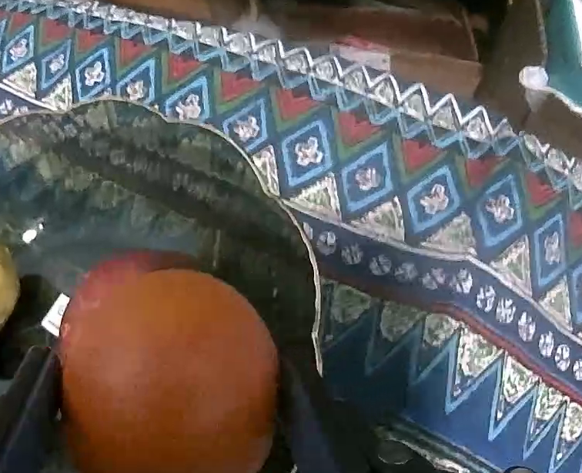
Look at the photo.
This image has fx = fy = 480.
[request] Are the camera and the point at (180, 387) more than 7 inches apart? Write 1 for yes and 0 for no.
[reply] 0
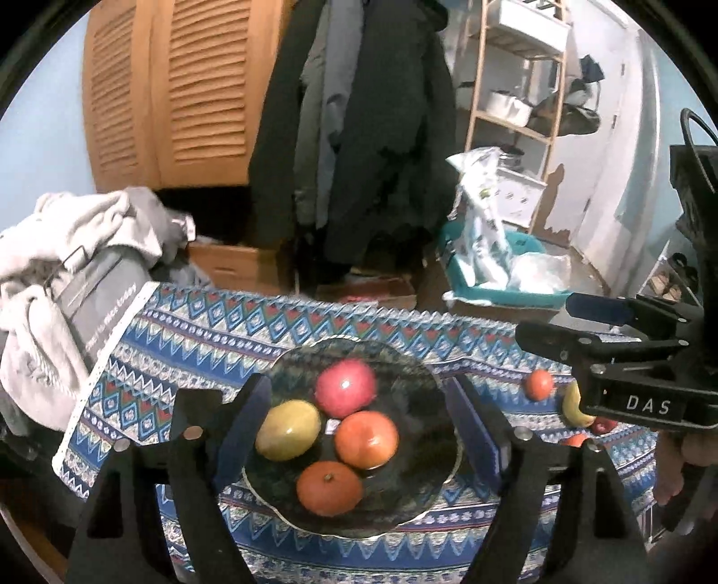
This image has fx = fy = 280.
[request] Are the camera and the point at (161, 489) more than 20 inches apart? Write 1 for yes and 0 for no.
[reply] 0
